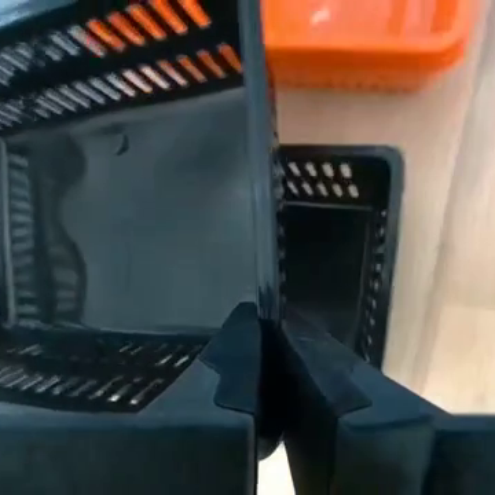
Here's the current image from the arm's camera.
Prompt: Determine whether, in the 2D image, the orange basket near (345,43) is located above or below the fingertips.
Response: above

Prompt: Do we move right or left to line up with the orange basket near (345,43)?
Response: right

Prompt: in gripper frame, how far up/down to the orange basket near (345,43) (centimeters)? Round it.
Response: up 7 centimeters

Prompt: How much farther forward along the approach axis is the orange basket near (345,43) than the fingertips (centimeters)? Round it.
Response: 11 centimeters

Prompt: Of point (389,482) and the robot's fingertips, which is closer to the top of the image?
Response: the robot's fingertips

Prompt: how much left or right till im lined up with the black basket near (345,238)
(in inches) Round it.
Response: right 2 inches

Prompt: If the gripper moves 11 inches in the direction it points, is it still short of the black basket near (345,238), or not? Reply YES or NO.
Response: NO

